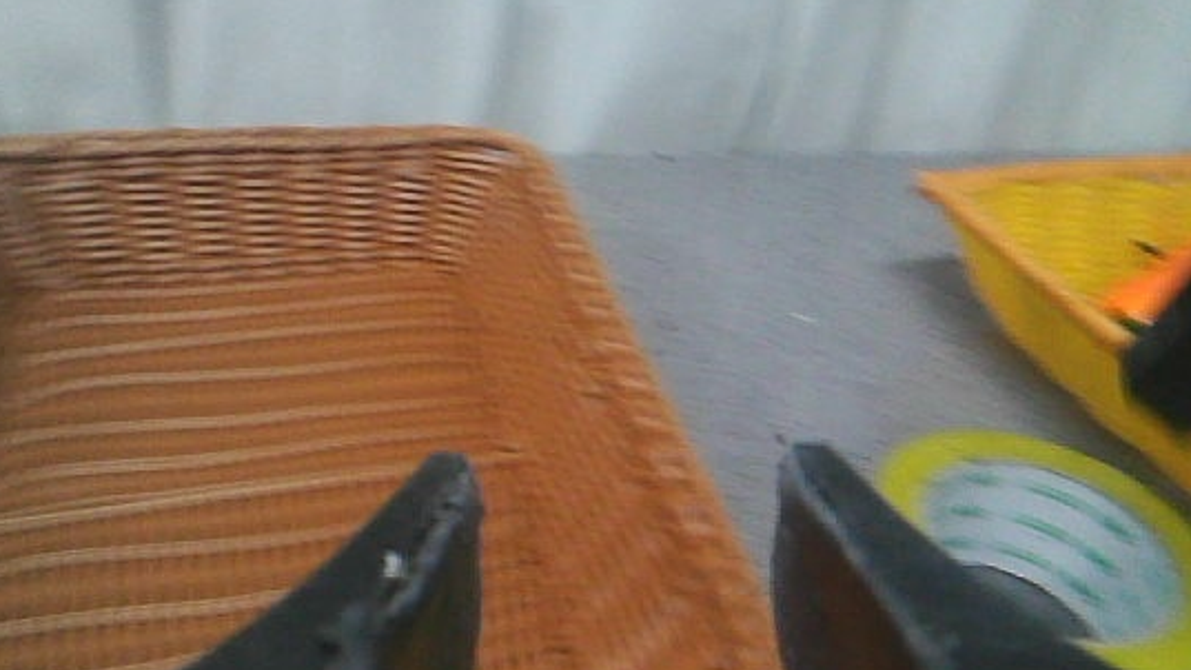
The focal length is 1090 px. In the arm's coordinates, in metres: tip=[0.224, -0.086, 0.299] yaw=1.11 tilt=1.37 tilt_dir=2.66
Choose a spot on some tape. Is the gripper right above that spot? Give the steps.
Tape: at (1027, 509)
Spot straight below the gripper: below the picture
Offset right in the picture ≈ 0.171 m
Offset up in the picture ≈ 0.201 m
Picture right, in the arm's axes = (cos(yaw), sin(yaw)) = (cos(1.11), sin(1.11)) = (0.445, 0.896)
Picture up, in the arm's axes = (-sin(yaw), cos(yaw)) = (-0.896, 0.445)
Move = offset right × picture right + offset up × picture up = 0.171 × (0.445, 0.896) + 0.201 × (-0.896, 0.445) = (-0.104, 0.243) m
Goal = tip + move = (0.224, -0.086) + (-0.104, 0.243) = (0.120, 0.157) m
Distance to move = √((-0.104)² + 0.243²) = 0.264 m
Lined up (within 0.02 m)? 0.264 ≥ 0.02, so no
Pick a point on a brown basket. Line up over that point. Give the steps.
Brown basket: at (198, 342)
Spot straight below the gripper: below the picture
Offset right in the picture ≈ -0.136 m
Offset up in the picture ≈ 0.267 m
Picture right, in the arm's axes = (cos(yaw), sin(yaw)) = (cos(1.11), sin(1.11)) = (0.445, 0.896)
Picture up, in the arm's axes = (-sin(yaw), cos(yaw)) = (-0.896, 0.445)
Move = offset right × picture right + offset up × picture up = -0.136 × (0.445, 0.896) + 0.267 × (-0.896, 0.445) = (-0.300, -0.003) m
Goal = tip + move = (0.224, -0.086) + (-0.300, -0.003) = (-0.076, -0.089) m
Distance to move = √((-0.300)² + (-0.003)²) = 0.300 m
Lined up before the move (within 0.02 m)? 0.300 ≥ 0.02, so no
